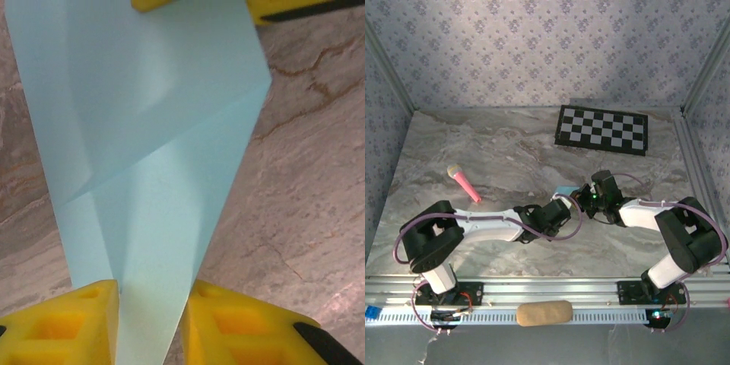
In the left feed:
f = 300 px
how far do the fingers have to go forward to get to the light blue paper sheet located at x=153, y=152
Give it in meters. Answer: 0.018
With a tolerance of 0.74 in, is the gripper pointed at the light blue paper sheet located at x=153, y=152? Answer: No.
